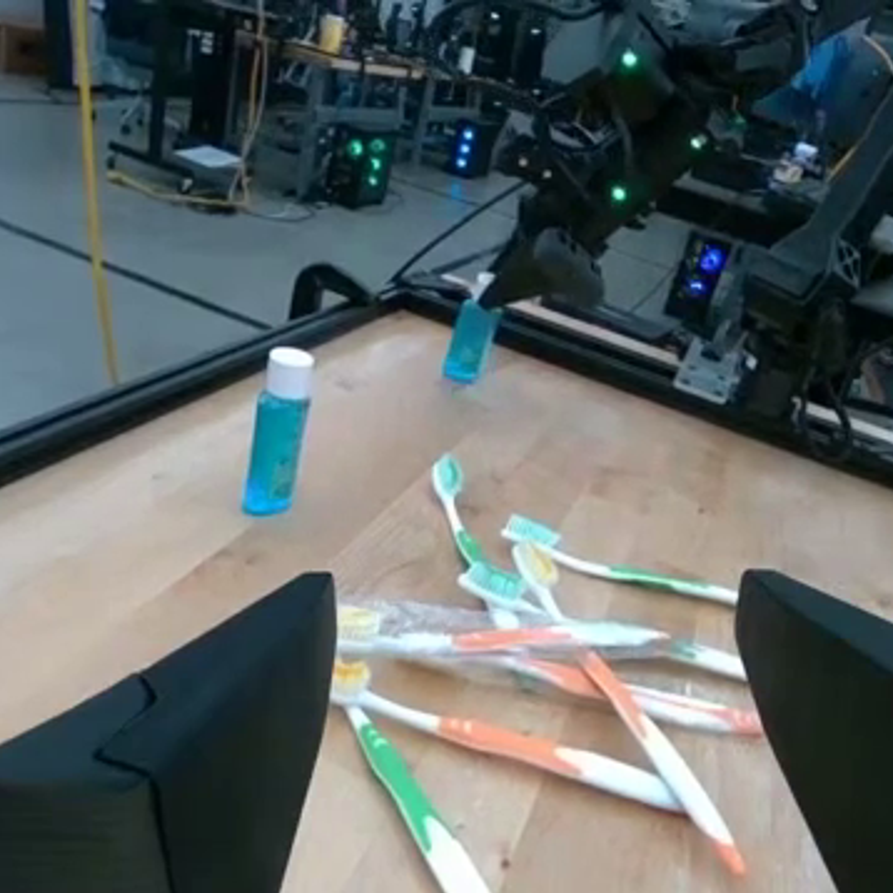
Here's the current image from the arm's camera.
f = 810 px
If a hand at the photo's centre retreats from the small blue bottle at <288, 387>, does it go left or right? right
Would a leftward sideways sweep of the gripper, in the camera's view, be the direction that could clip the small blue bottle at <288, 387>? yes
